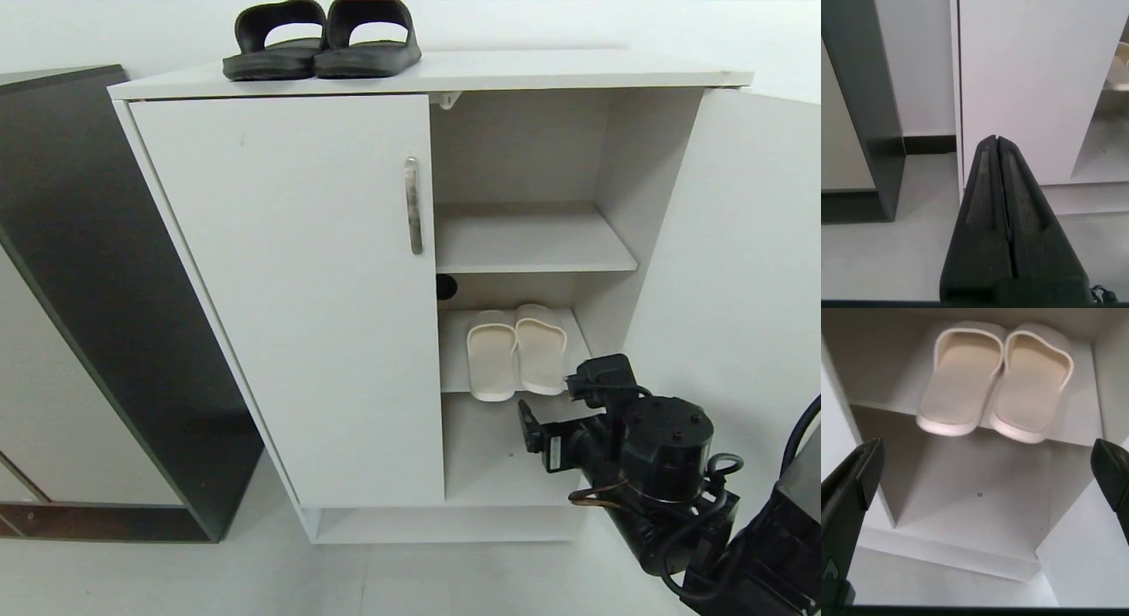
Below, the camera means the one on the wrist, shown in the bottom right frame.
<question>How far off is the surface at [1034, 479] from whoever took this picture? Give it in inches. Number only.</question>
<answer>22.4</answer>
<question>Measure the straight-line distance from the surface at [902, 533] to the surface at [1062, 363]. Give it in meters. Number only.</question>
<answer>0.377</answer>
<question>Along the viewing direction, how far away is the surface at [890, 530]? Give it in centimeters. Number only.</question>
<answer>49.8</answer>
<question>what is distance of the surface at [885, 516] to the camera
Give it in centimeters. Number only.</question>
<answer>47.0</answer>
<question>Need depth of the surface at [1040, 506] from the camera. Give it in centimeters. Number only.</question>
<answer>54.2</answer>
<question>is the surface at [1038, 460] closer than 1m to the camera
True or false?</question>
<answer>true</answer>
